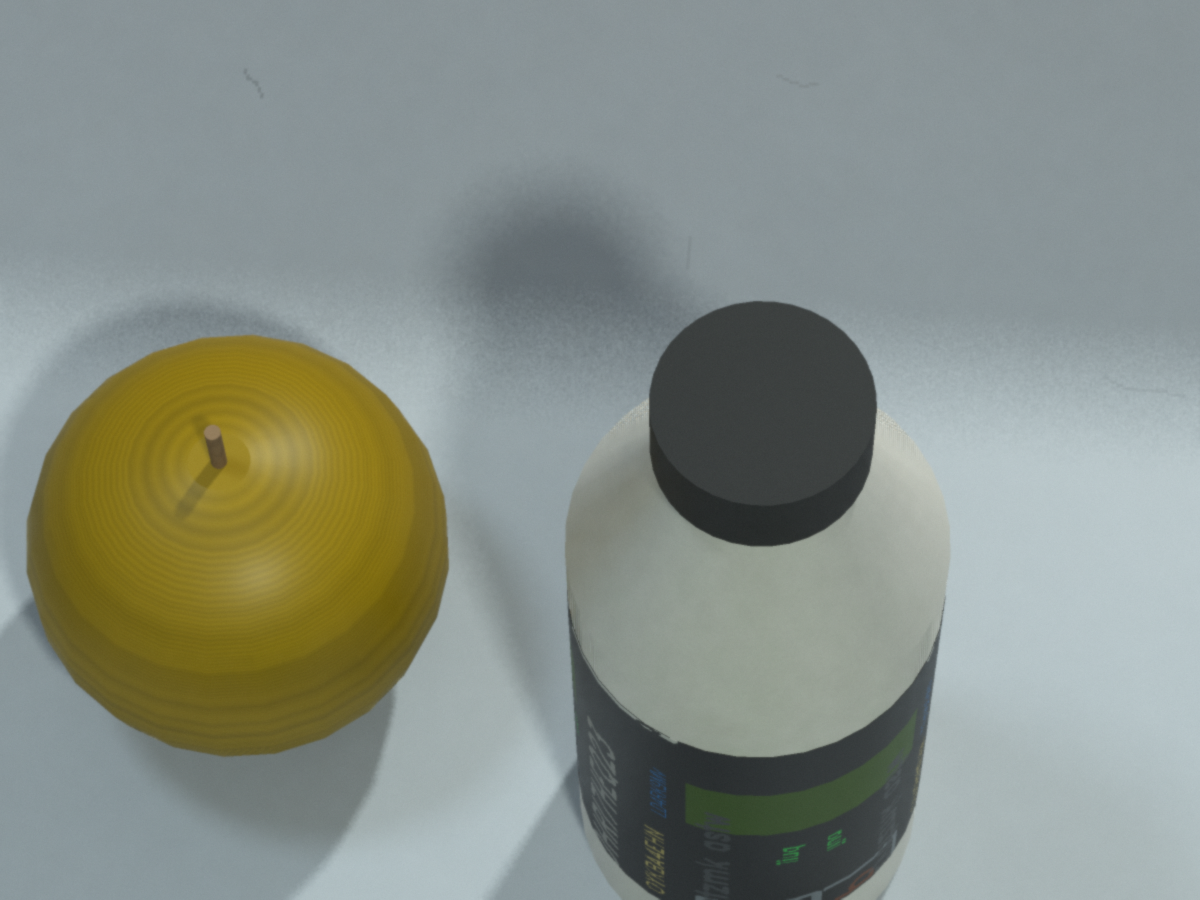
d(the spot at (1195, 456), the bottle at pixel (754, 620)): 16.0 cm
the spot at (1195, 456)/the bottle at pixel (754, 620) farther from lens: The spot at (1195, 456)
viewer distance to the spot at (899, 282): 72.2 cm
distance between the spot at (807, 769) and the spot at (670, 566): 4.7 cm
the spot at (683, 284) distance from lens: 72.3 cm
